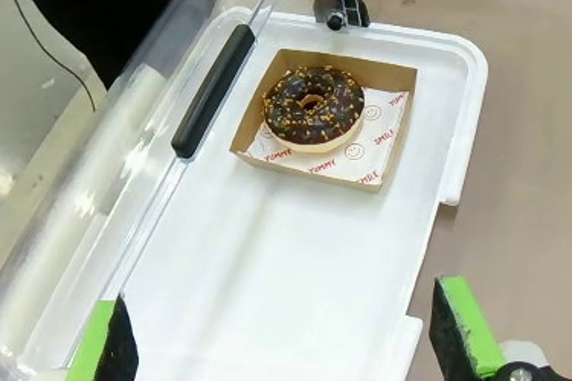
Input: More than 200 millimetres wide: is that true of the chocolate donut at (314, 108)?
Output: nope
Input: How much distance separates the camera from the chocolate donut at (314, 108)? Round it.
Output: 19 inches
